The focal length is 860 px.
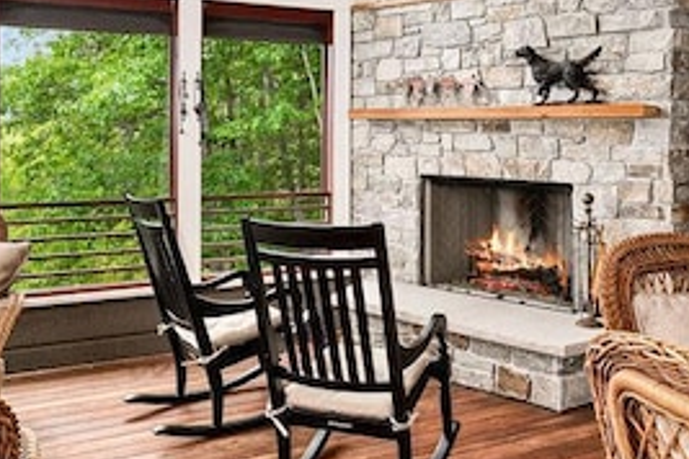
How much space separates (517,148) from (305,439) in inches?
85.8

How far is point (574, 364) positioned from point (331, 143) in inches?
98.5

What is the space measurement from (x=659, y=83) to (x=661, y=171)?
459mm

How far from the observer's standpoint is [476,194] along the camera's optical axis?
5.64 metres

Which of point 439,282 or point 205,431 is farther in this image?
point 439,282

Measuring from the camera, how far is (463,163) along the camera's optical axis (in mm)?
5350

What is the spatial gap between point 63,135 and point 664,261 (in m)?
3.77

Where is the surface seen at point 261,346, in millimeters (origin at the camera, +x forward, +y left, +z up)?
(3327, 305, -430)

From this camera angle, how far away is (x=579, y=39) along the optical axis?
4.67m

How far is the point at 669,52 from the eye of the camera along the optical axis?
432 centimetres

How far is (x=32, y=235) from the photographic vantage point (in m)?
5.29

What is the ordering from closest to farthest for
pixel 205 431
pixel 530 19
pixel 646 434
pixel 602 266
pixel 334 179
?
1. pixel 646 434
2. pixel 602 266
3. pixel 205 431
4. pixel 530 19
5. pixel 334 179

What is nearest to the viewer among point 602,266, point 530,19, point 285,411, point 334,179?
point 602,266

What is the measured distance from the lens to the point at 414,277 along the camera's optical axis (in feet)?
18.5

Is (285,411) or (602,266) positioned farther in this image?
(285,411)

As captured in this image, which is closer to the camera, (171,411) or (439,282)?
(171,411)

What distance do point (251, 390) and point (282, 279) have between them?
162cm

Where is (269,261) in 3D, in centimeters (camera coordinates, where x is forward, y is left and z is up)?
(313, 26, -11)

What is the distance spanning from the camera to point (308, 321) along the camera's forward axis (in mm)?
3147

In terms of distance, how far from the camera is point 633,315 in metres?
2.71

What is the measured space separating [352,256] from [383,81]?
115 inches

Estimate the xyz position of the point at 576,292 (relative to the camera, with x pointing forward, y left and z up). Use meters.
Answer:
(4.74, -1.28, -0.34)

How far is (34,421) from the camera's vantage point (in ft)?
13.8
